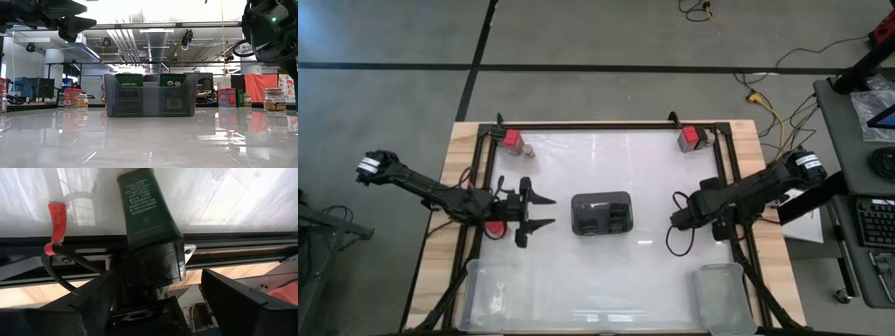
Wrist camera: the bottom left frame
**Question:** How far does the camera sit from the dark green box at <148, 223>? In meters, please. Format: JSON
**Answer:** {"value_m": 0.087}

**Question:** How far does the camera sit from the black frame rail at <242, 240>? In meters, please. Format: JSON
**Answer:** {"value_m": 0.224}

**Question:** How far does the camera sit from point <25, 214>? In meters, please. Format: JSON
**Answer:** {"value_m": 0.136}

